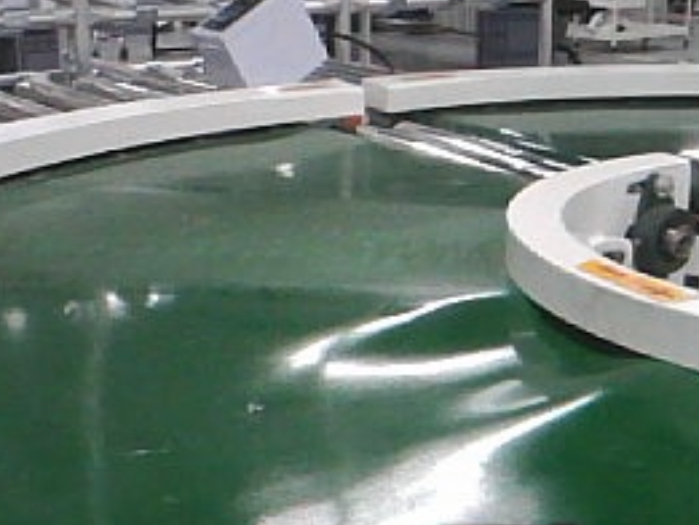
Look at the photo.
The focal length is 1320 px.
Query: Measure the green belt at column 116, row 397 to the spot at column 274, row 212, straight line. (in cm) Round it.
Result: 40 centimetres
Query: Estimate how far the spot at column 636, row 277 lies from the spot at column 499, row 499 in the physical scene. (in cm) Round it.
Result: 23 centimetres
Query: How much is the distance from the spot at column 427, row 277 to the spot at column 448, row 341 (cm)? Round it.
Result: 13 centimetres
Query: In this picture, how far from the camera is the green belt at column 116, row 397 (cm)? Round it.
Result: 67 centimetres
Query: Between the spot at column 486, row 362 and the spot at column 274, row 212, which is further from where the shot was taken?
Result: The spot at column 274, row 212
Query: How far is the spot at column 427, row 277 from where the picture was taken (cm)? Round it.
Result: 88 centimetres
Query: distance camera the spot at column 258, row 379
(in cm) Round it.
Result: 70 centimetres
